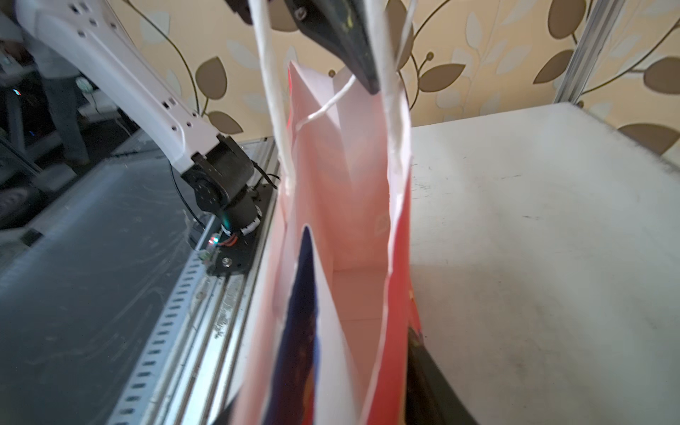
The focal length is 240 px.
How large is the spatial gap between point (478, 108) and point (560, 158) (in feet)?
0.854

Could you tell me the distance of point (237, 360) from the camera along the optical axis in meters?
0.292

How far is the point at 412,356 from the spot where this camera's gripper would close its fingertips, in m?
0.033

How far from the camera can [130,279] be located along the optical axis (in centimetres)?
39.9

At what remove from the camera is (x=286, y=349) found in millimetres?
68

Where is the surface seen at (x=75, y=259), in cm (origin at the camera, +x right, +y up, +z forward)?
(-51.4, -9.0, 45.2)

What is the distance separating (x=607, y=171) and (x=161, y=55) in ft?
3.010

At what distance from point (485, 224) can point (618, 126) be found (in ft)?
1.322

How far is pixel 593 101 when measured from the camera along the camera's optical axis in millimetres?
534

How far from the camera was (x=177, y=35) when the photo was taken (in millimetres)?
520

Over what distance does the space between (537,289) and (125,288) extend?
60.2 cm

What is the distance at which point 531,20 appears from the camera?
512 mm

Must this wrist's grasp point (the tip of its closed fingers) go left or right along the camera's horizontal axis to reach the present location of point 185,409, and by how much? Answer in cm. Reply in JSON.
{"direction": "left", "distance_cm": 17.9}

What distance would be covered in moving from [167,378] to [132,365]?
59 millimetres

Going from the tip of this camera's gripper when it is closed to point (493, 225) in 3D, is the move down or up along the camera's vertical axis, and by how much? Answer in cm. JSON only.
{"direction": "up", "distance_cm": 2.6}

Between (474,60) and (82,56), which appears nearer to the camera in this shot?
(82,56)

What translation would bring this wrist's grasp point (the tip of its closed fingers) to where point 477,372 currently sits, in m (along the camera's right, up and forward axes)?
(0.135, -0.108, 0.151)

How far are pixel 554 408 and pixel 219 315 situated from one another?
1.274 feet

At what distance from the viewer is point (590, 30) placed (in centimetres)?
50.2

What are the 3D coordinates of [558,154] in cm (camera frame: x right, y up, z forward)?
(40.0, 9.4, 44.7)

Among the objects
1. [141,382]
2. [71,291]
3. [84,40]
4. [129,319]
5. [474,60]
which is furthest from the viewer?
[474,60]

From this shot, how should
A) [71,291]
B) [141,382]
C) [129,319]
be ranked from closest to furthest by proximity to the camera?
[141,382] < [129,319] < [71,291]

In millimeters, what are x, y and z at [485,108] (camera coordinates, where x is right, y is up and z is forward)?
(372, 248, 637)

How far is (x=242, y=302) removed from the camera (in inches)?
13.37

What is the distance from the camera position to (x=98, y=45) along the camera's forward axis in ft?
0.852

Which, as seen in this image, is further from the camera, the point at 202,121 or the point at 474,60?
the point at 474,60

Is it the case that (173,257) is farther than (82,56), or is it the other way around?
(173,257)
